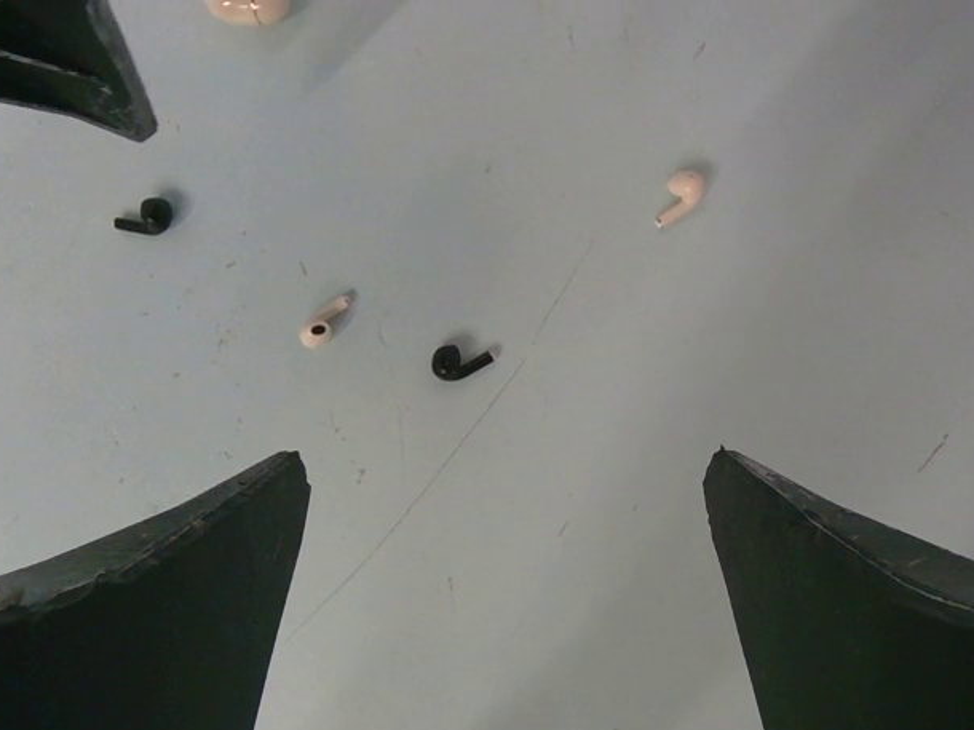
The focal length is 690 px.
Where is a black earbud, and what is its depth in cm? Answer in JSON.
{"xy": [452, 368], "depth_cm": 34.5}
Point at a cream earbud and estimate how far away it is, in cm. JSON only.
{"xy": [687, 182], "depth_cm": 34.9}
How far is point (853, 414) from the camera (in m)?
0.351
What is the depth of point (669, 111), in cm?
35.5
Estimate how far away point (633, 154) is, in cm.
35.5
